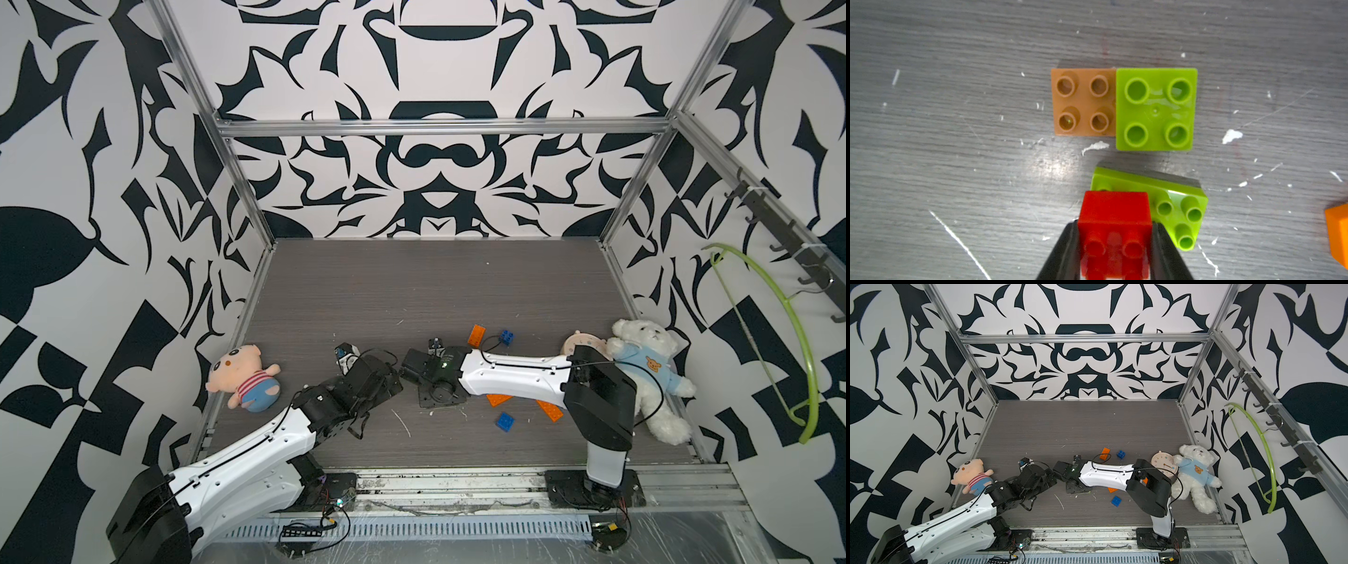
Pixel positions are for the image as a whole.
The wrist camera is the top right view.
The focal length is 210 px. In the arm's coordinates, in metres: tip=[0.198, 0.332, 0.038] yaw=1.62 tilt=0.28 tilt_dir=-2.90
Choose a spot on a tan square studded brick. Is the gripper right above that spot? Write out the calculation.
Tan square studded brick: pixel (1083, 103)
Spot straight below the gripper: (1123, 232)
Gap right in the image: about -0.020 m
Gap up in the image: about 0.054 m
Image right, in the arm's axes = (cos(yaw), sin(yaw)) = (cos(1.62), sin(1.62)) = (-0.049, 0.999)
Image up, in the arm's axes = (-sin(yaw), cos(yaw)) = (-0.999, -0.049)
Move = gap right * image right + gap up * image up = -0.020 * (-0.049, 0.999) + 0.054 * (-0.999, -0.049) = (-0.053, -0.023) m
Goal = tip + move = (0.198, 0.332) + (-0.053, -0.023) = (0.145, 0.309) m
Distance to move = sqrt((-0.053)^2 + (-0.023)^2) = 0.058 m
Lined up (within 0.02 m)? 0.058 >= 0.02, so no
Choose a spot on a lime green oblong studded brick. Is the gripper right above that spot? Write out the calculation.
Lime green oblong studded brick: pixel (1182, 210)
Spot straight below the gripper: (1123, 232)
Gap right in the image: about 0.030 m
Gap up in the image: about 0.001 m
Image right, in the arm's axes = (cos(yaw), sin(yaw)) = (cos(1.62), sin(1.62)) = (-0.049, 0.999)
Image up, in the arm's axes = (-sin(yaw), cos(yaw)) = (-0.999, -0.049)
Move = gap right * image right + gap up * image up = 0.030 * (-0.049, 0.999) + 0.001 * (-0.999, -0.049) = (-0.002, 0.030) m
Goal = tip + move = (0.198, 0.332) + (-0.002, 0.030) = (0.196, 0.362) m
Distance to move = sqrt((-0.002)^2 + 0.030^2) = 0.030 m
Lined up (within 0.02 m)? 0.030 >= 0.02, so no
